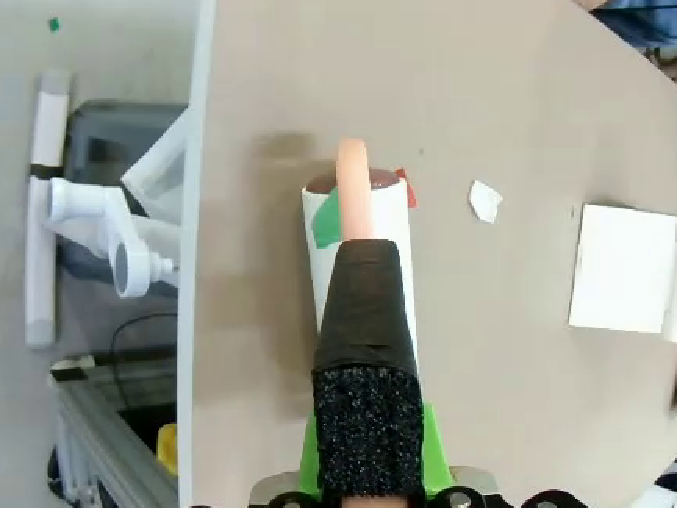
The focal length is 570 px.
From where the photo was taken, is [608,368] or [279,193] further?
[608,368]

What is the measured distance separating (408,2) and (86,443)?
2.549 ft

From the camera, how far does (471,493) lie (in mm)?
100

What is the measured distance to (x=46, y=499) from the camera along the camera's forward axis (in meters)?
1.020

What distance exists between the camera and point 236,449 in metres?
0.257

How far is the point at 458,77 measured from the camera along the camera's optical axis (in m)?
0.320

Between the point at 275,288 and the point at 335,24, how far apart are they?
12.9 centimetres

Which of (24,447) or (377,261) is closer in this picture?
(377,261)

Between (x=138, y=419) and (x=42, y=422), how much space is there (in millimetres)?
245

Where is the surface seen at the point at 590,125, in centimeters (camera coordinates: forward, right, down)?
(43.8, 21.2, -10.8)

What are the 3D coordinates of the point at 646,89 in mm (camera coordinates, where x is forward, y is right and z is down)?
(522, 325, -173)

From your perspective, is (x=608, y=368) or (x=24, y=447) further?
(x=24, y=447)

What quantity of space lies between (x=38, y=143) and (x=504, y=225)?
885mm

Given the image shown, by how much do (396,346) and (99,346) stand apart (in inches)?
43.01

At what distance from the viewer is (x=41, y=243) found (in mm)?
955

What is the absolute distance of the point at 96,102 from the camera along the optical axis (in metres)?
0.989

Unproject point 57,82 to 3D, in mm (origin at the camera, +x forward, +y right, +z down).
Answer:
(932, -520, -320)

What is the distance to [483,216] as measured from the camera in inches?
13.83

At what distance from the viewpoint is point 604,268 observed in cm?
43.9

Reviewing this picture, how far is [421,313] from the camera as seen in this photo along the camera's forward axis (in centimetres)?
32.6

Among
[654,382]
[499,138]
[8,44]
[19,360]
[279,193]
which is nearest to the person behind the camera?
[279,193]

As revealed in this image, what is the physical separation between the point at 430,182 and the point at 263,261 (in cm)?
11.5

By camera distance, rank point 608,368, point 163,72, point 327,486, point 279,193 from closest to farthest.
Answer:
point 327,486, point 279,193, point 608,368, point 163,72
